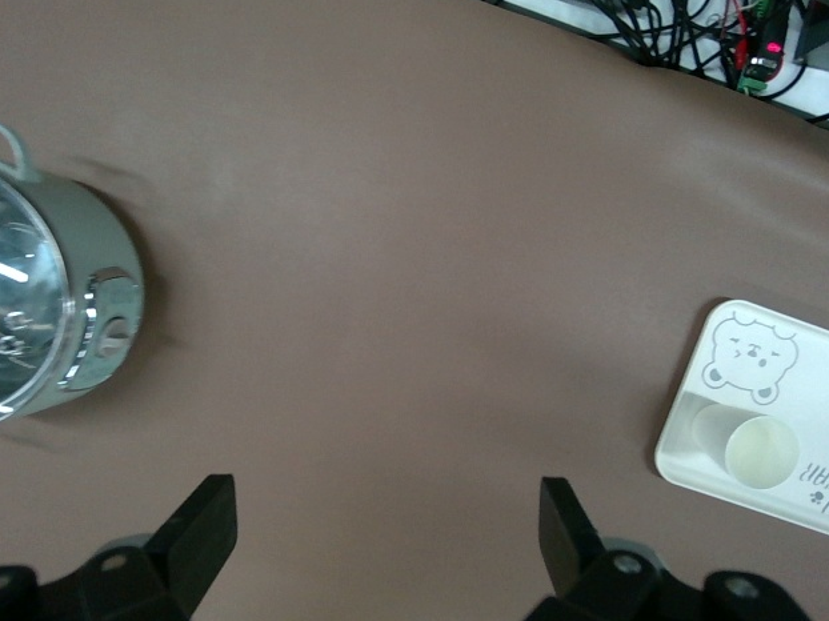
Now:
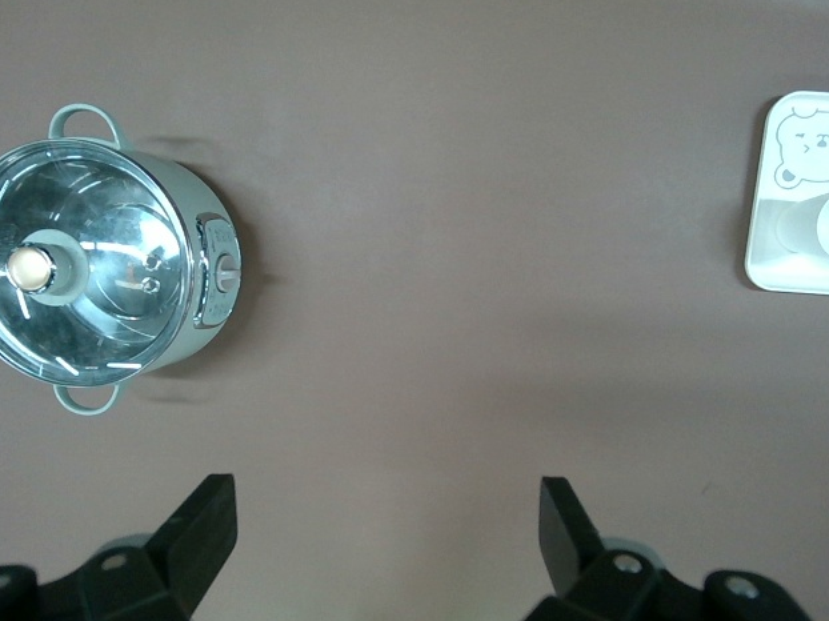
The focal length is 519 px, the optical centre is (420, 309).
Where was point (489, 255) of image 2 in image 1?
[407, 376]
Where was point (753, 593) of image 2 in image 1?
on the gripper
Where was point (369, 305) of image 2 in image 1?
[270, 395]
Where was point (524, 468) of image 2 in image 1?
[388, 599]
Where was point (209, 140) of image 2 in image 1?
[143, 178]
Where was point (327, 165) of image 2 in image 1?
[262, 240]
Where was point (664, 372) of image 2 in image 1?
hidden
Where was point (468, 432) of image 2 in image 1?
[340, 549]
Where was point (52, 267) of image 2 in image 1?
out of view
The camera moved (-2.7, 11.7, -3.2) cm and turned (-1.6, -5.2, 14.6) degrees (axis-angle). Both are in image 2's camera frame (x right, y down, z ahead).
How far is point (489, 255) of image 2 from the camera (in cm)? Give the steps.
In image 1: (407, 376)
Lens distortion: small
Without the rotation = (407, 376) rotated by (1.6, 5.2, -14.6) degrees = (469, 357)
Disparity in y = 357 − 255 = 102 px
Pixels from centre = 357 − 309 = 48 px
Depth = (focal length × move down − pixels from centre × move ahead) ÷ disparity = (519 × 11.7 − 48 × (-3.2)) ÷ 102 = (6072.3 − (-153.6)) ÷ 102 = 6225.9 ÷ 102 = 61.0 cm
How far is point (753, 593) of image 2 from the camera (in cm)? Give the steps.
In image 1: it moves with the camera, so can't triangulate
Estimated depth ≈ 9.5 cm
